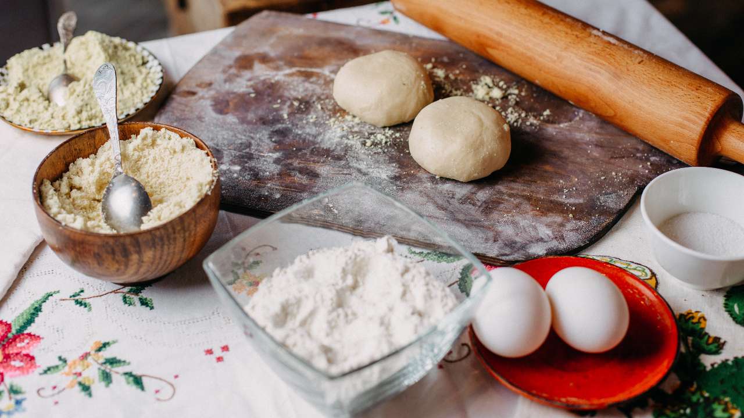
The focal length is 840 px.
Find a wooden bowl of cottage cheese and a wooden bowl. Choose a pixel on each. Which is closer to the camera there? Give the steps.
Wooden bowl of cottage cheese: pixel (161, 181), depth ≈ 57.3 cm
Wooden bowl: pixel (129, 245), depth ≈ 50.4 cm
Compare the depths: 50.4 < 57.3
Closer: wooden bowl
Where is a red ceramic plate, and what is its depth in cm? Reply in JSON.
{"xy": [593, 370], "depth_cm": 50.0}
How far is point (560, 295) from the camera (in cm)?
49.7
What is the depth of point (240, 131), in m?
0.709
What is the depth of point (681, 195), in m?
0.584
